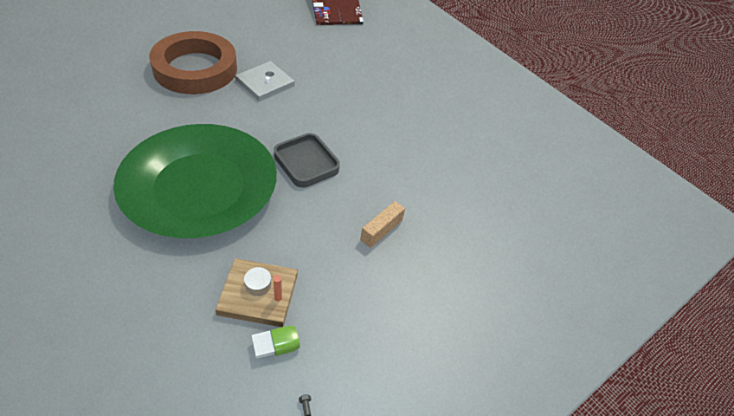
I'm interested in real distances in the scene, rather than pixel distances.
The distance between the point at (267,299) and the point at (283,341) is 49 mm.
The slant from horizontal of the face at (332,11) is 12°.
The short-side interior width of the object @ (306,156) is 55 mm.
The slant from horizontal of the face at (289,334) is 4°.
